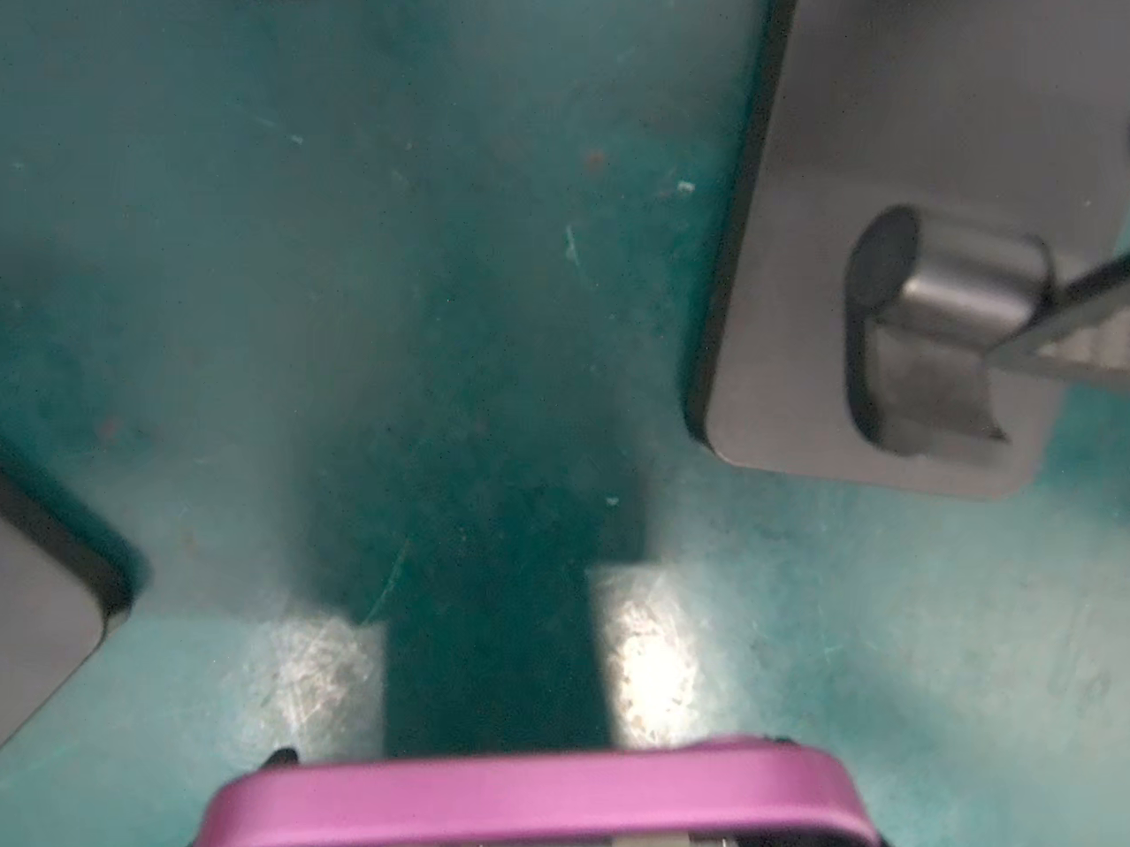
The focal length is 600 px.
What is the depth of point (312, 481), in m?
0.111
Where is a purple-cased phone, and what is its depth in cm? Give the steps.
Position in the image: (741, 785)
Edges: (200, 830), (858, 794)
Size in the image = sqrt((858 - 200)^2 + (830 - 794)^2) = 659 px
True size: about 6.8 cm
Distance from the camera = focal length * true size / size in the image = 600 * 6.8 / 659 = 6.2 cm
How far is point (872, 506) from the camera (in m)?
0.125
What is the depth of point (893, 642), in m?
0.134
